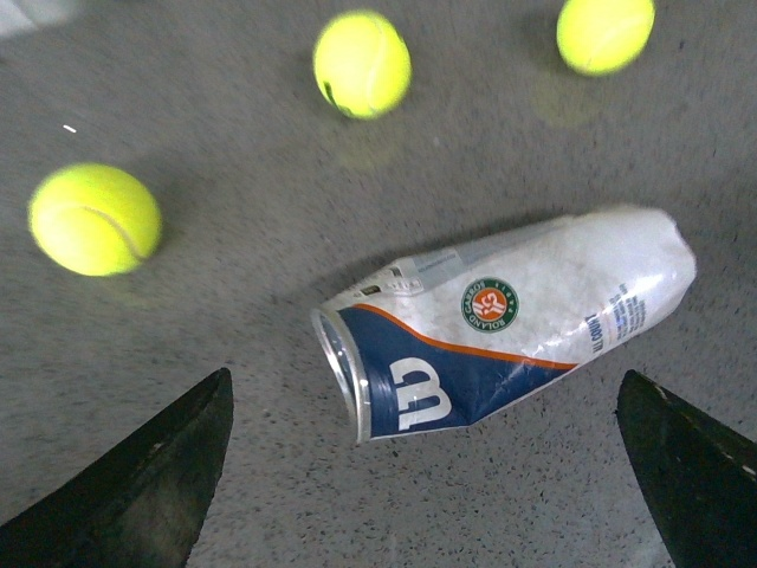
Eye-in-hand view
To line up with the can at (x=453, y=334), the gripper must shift right.
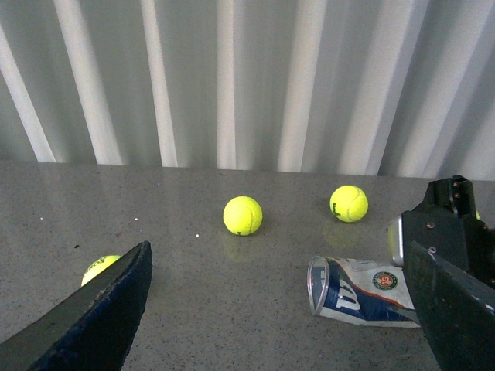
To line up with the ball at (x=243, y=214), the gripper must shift left.
